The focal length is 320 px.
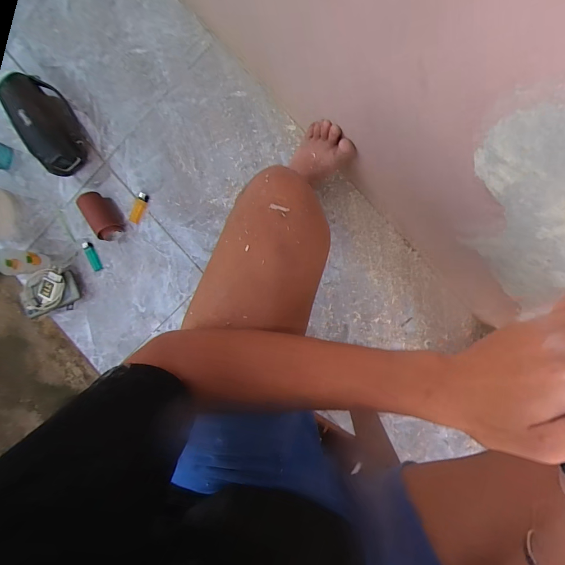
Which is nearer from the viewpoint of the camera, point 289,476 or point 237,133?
point 289,476

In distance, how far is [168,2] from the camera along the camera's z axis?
0.831m

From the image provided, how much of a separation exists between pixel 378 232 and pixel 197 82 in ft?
1.880

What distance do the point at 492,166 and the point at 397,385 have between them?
0.259 meters

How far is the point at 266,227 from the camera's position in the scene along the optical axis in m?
0.293

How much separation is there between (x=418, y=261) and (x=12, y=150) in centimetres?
113.5

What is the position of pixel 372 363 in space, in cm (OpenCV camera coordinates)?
(7.6, 6.9, 26.8)

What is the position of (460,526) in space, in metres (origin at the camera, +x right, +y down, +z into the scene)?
(0.174, 0.239, 0.300)

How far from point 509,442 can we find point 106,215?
36.55 inches

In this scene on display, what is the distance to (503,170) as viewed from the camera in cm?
34.3

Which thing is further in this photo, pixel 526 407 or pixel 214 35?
pixel 214 35

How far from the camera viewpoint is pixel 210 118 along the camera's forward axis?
81.4 cm

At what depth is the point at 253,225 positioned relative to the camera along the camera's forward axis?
0.972ft

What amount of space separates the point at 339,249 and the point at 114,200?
61.2 centimetres

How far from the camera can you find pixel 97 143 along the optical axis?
876 mm

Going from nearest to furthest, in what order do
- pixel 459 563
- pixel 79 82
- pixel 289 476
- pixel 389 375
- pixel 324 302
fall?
pixel 389 375, pixel 459 563, pixel 289 476, pixel 324 302, pixel 79 82

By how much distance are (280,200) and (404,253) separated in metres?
0.544

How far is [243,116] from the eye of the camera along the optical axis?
2.664 ft

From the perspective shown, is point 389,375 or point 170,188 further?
point 170,188

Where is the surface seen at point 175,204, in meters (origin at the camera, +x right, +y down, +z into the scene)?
(-0.267, -0.193, 0.824)

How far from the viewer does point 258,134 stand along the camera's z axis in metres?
0.807

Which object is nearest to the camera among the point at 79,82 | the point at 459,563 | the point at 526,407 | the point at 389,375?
the point at 526,407

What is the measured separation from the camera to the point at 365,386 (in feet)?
0.838
